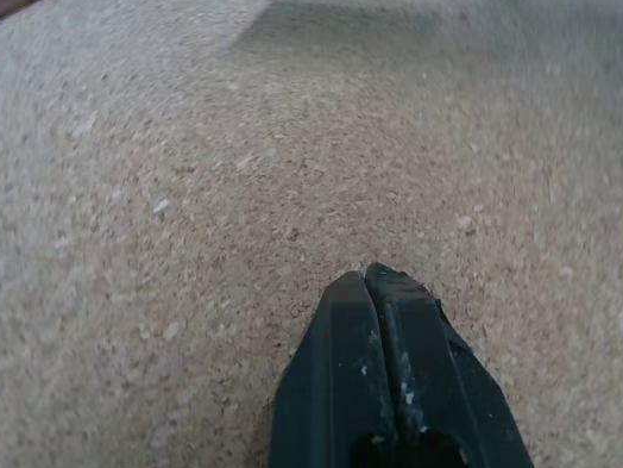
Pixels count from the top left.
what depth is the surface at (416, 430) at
5.7 centimetres
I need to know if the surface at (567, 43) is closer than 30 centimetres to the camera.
Yep
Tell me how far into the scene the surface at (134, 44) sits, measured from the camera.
17.1 centimetres
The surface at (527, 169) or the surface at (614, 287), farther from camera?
The surface at (527, 169)
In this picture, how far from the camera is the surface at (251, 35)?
17.7 centimetres
